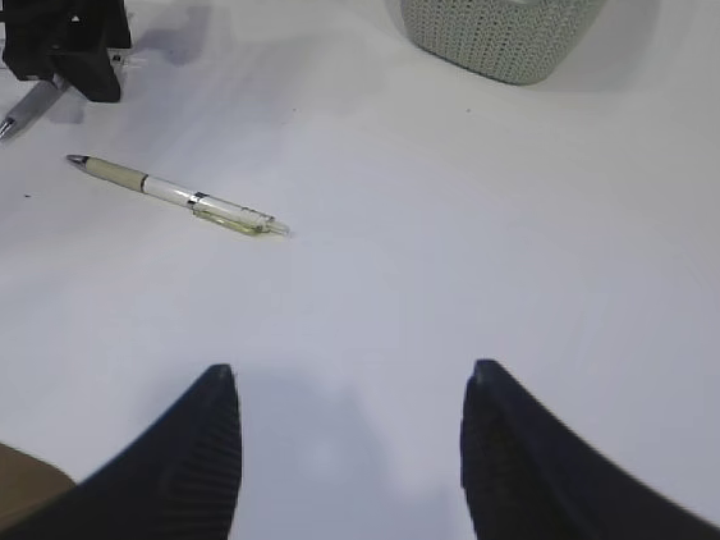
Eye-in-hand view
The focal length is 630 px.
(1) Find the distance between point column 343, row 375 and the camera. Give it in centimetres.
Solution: 34.6 centimeters.
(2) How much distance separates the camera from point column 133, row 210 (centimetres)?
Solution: 38.9 centimeters.
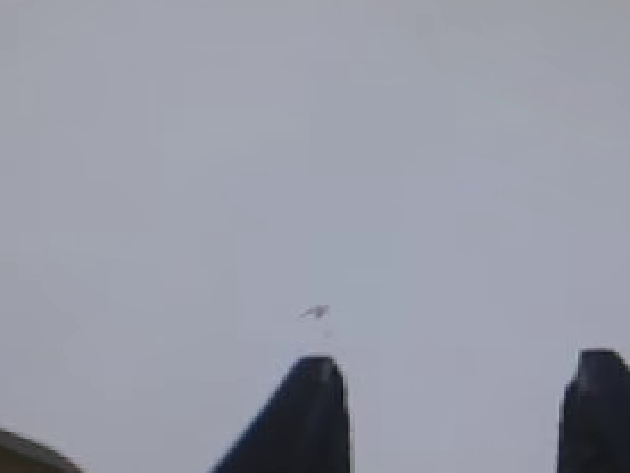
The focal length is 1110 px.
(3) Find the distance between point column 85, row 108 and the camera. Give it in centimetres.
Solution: 44.3 centimeters.
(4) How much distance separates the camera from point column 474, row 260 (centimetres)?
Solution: 38.7 centimeters.
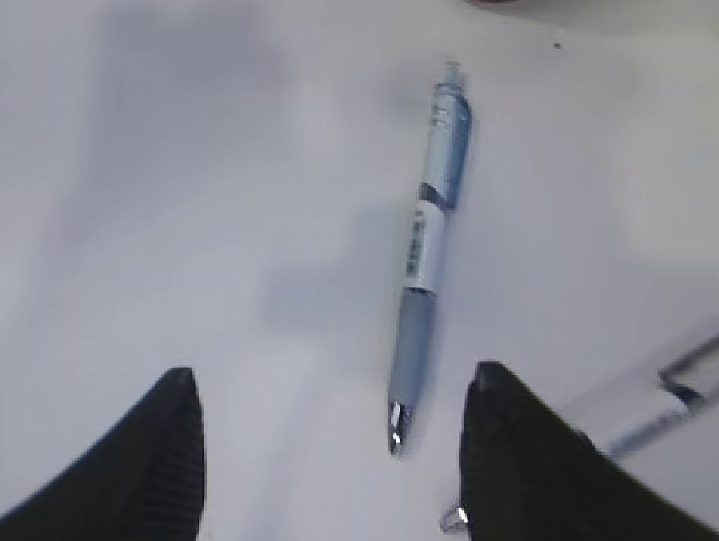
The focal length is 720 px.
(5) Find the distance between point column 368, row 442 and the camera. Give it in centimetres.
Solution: 25.8 centimeters.
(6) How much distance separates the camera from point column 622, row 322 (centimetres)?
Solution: 26.5 centimeters.
